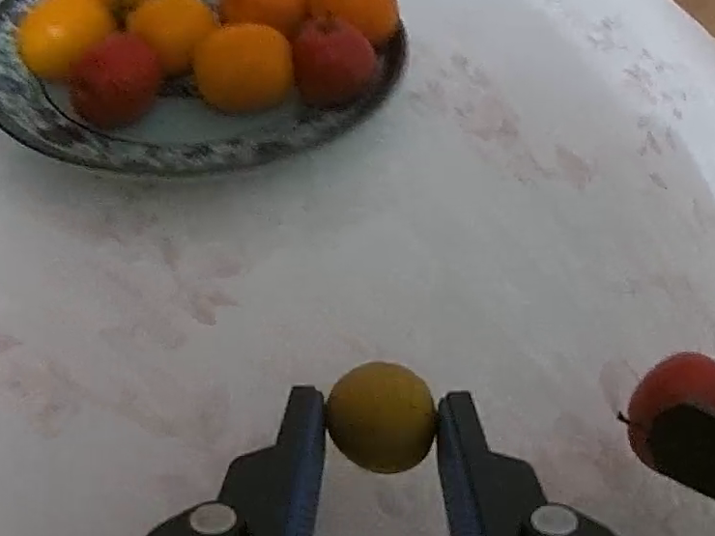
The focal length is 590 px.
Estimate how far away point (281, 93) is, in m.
0.194
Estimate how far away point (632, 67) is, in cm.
28.9
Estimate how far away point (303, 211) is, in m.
0.189
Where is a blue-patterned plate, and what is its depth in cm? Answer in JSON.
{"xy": [182, 141], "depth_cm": 18.9}
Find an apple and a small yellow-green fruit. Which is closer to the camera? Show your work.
Apple: at (331, 54), depth: about 19.2 cm
Small yellow-green fruit: at (380, 411), depth: about 11.2 cm
Comparison: 11.2 < 19.2
Closer to the camera: small yellow-green fruit
